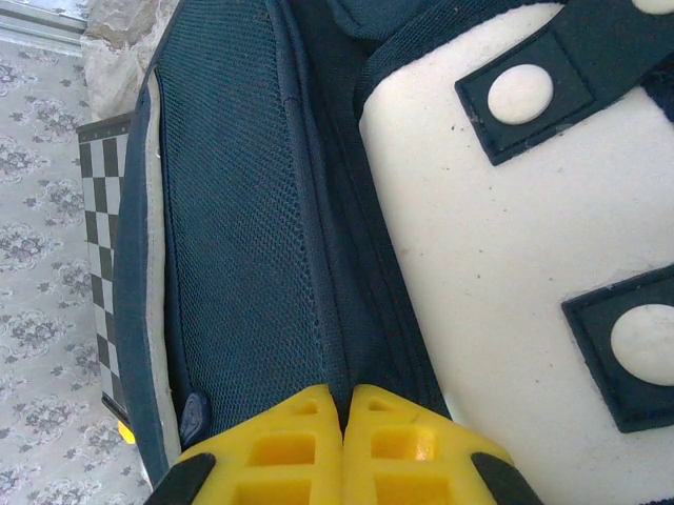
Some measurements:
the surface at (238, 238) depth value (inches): 5.6
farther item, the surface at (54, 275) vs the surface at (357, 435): surface at (54, 275)
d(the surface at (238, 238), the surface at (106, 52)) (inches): 19.8
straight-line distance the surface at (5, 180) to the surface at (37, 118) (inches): 3.8
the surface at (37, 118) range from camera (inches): 21.7
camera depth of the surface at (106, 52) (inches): 19.8
